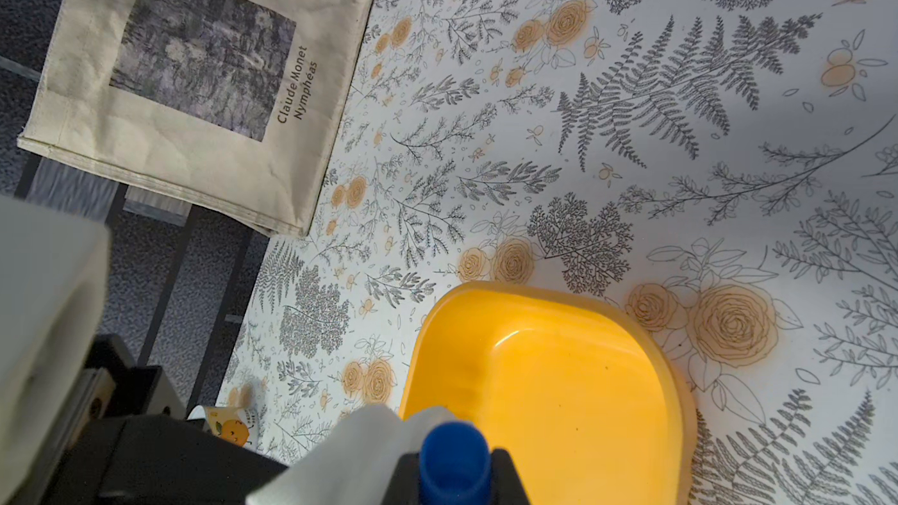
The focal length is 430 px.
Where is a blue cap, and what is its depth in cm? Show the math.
Position in the image: (452, 450)
Edges: (419, 486), (490, 486)
Size in pixels = 490 - 419 = 71 px
Physical size: about 1.3 cm
Distance = focal length * physical size / size in pixels = 430 * 1.3 / 71 = 7.9 cm
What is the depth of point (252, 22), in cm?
55.4
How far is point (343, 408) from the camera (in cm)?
42.2
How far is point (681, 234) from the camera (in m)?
0.251
